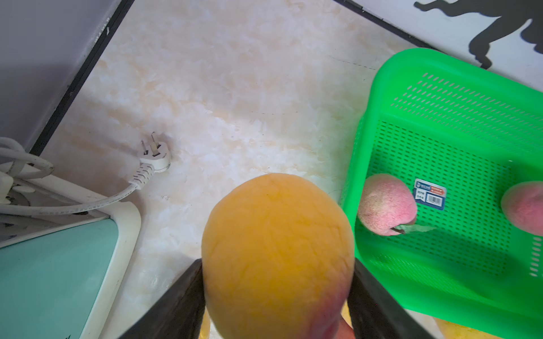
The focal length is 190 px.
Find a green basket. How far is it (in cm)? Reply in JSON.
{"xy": [451, 126], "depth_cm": 29.4}
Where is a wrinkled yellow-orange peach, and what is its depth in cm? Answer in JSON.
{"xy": [278, 241], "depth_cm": 7.2}
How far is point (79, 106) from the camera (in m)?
0.271
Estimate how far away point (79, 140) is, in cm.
26.6
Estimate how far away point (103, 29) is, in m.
0.293
